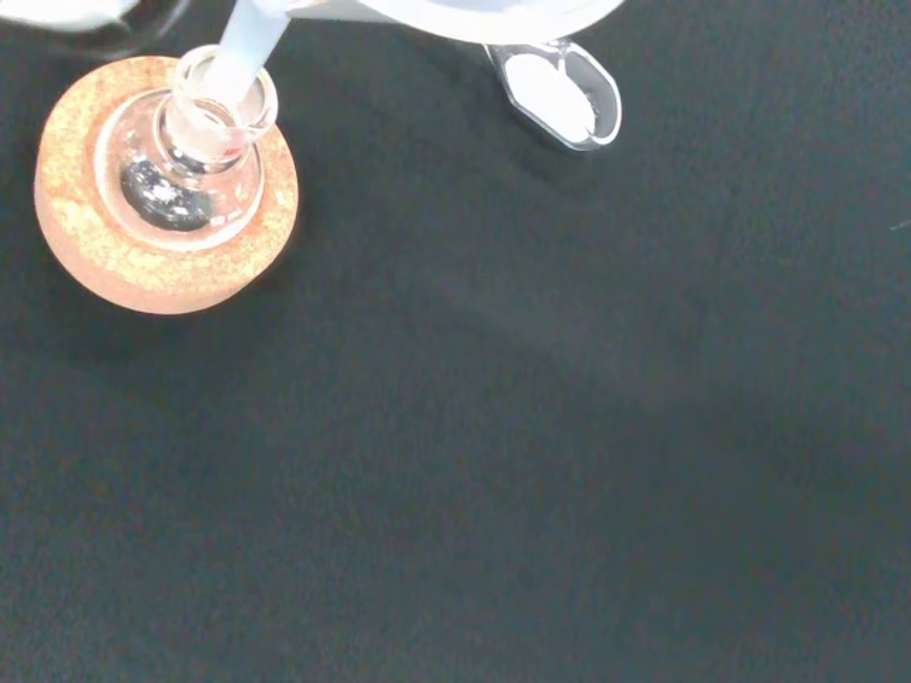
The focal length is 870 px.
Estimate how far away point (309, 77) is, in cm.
33.5
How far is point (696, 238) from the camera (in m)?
0.421
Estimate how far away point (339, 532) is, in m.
0.313
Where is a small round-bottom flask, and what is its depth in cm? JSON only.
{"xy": [165, 185], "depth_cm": 26.0}
